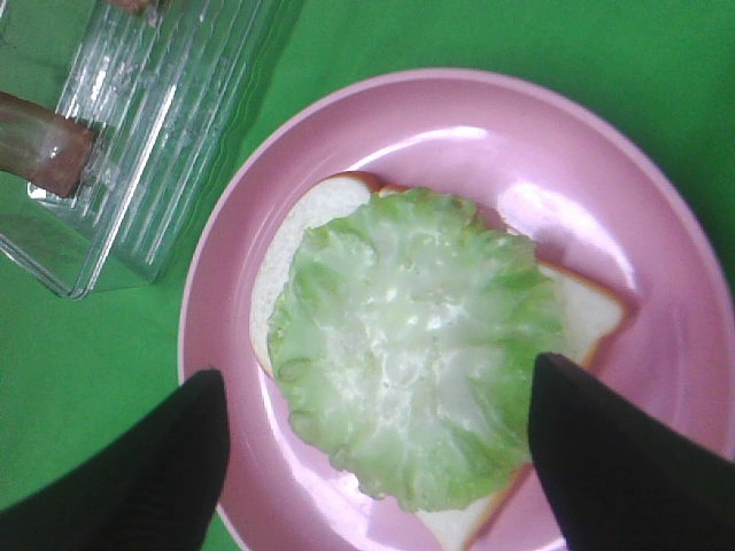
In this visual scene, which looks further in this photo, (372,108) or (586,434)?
(372,108)

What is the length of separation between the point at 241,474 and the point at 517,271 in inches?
5.79

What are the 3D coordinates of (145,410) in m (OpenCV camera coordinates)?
(-0.117, 0.081, 0.302)

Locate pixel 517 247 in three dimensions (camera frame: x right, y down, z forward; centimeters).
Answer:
(5.2, -0.3, 20.2)

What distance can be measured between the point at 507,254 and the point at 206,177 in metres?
0.17

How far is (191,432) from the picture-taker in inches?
3.85

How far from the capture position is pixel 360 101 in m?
0.23

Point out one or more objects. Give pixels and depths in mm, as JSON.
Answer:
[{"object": "bread", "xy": [573, 308], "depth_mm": 195}, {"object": "lettuce", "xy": [418, 341], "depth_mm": 214}]

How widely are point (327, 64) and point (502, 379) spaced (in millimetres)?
162

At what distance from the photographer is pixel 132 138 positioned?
1.044ft

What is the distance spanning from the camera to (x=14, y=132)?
0.31 m

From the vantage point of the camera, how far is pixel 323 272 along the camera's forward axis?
0.23 meters

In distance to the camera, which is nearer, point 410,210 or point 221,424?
point 221,424

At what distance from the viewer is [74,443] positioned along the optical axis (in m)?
0.32

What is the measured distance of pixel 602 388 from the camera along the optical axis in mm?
103

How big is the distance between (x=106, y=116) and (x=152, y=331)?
0.13 meters

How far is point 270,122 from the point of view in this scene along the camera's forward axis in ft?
0.92

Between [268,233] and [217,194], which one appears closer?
[268,233]
